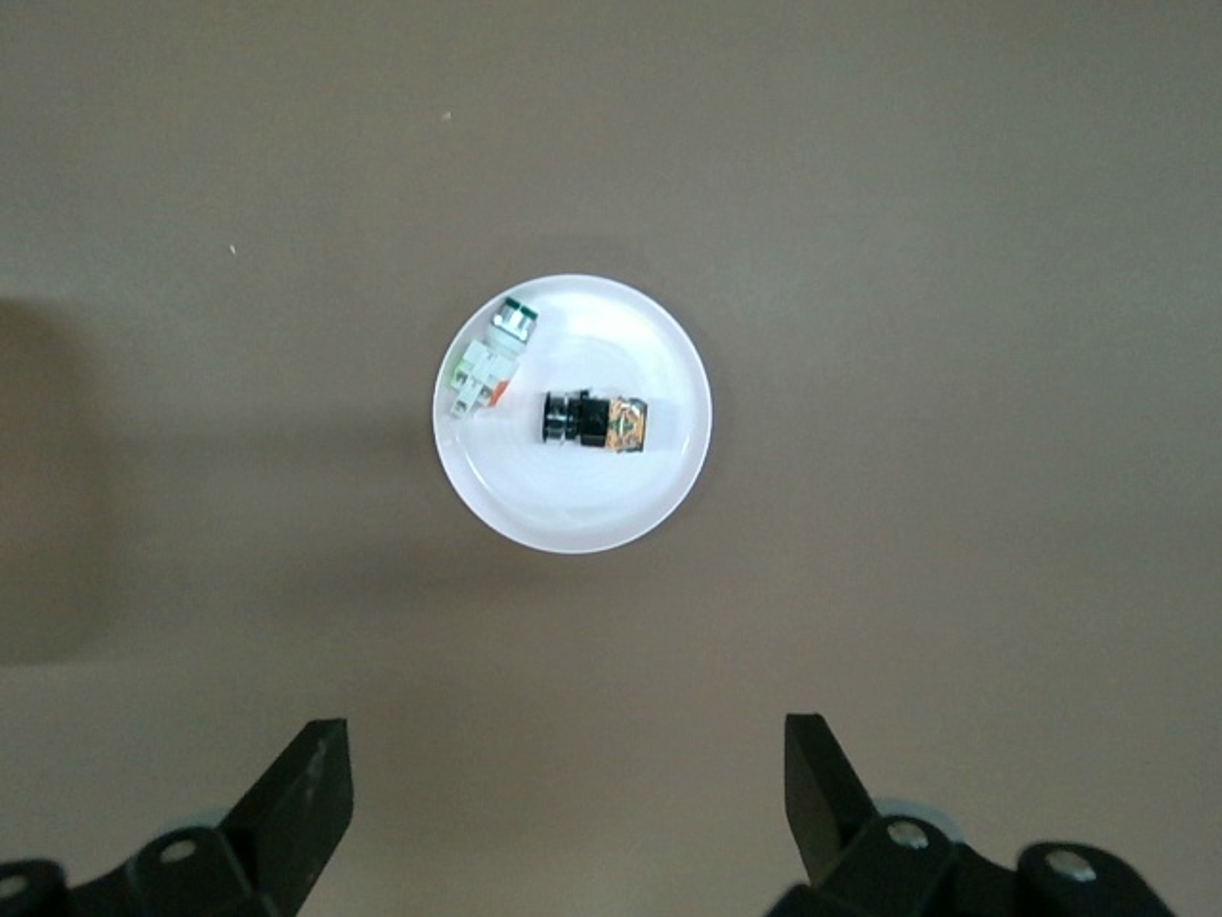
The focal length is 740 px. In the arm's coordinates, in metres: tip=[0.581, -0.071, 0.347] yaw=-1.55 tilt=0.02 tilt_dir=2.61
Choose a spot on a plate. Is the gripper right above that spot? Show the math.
Plate: at (566, 497)
Spot straight below the gripper: (599, 481)
Error right in the picture ≈ -0.024 m
Error up in the picture ≈ -0.010 m
Picture right, in the arm's axes = (cos(yaw), sin(yaw)) = (cos(-1.55), sin(-1.55)) = (0.021, -1.000)
Picture up, in the arm's axes = (-sin(yaw), cos(yaw)) = (1.000, 0.021)
Move = error right * picture right + error up * picture up = -0.024 * (0.021, -1.000) + (-0.010) * (1.000, 0.021) = (-0.011, 0.024) m
Goal = tip + move = (0.581, -0.071) + (-0.011, 0.024) = (0.570, -0.047) m
Distance to move = sqrt((-0.011)^2 + 0.024^2) = 0.026 m
Lined up (within 0.02 m)? 0.026 >= 0.02, so no
